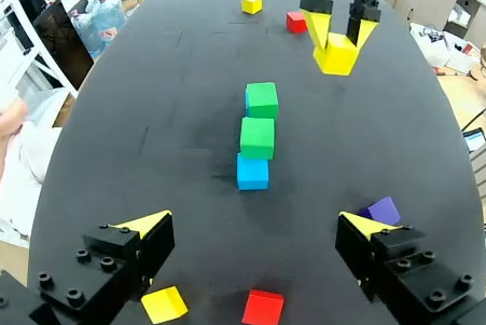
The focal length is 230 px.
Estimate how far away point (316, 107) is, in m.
0.294
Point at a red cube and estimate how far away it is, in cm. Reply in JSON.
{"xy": [263, 306], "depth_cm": 15.2}
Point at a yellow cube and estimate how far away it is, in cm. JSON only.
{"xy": [165, 306], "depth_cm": 14.8}
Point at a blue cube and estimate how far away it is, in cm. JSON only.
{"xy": [251, 170], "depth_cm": 21.8}
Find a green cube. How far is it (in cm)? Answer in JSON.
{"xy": [257, 140], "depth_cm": 20.3}
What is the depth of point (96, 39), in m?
1.526
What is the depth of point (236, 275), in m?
0.191
